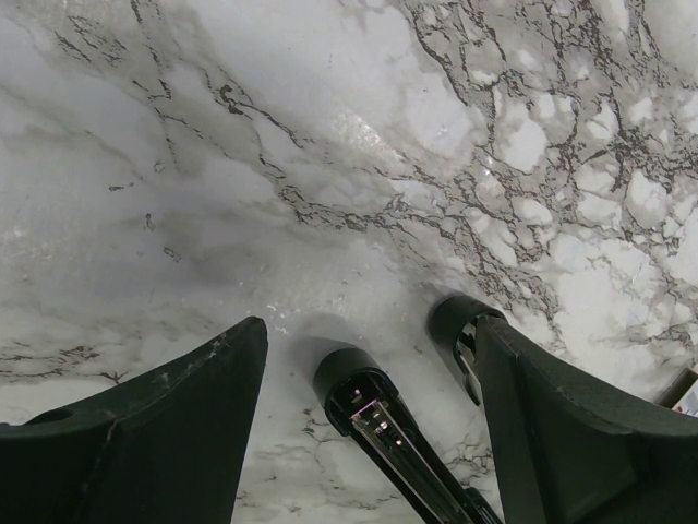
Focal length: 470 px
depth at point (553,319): 9.3 inches
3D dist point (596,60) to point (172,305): 7.7 inches
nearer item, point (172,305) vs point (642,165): point (172,305)
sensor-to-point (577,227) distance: 8.7 inches
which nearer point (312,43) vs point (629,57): point (312,43)
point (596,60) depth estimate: 7.5 inches
